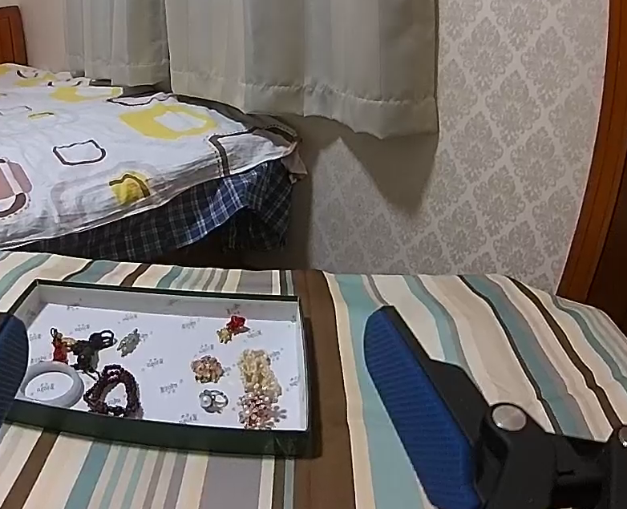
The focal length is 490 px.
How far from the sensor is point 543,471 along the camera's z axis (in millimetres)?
74

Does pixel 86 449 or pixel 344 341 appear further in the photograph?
pixel 344 341

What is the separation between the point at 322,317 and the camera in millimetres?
598

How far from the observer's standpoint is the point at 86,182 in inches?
36.16

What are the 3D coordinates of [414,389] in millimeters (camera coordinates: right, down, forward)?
(22, 29, 102)

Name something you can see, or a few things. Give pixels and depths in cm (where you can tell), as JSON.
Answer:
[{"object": "dark red bead bracelet", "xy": [114, 391]}, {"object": "small red ornament", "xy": [234, 327], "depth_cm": 56.7}, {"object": "shallow dark-rimmed tray", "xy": [301, 363], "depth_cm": 49.8}, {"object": "pale bangle", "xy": [52, 383]}, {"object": "ring", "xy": [210, 397]}]

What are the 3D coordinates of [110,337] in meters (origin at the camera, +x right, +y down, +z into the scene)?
(-0.225, 0.098, 0.520)

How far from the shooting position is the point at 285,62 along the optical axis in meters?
1.087

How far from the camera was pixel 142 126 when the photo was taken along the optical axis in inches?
45.74

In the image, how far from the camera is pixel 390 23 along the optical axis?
86.8cm

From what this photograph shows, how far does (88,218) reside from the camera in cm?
88.4

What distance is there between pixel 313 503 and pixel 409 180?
822 mm

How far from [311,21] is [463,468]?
1.100 metres

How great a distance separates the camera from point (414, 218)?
3.617 feet

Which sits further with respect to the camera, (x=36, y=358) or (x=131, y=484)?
(x=36, y=358)

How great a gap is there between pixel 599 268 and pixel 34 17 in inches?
111.13

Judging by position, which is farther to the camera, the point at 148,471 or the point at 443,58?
the point at 443,58

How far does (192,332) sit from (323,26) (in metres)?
0.770
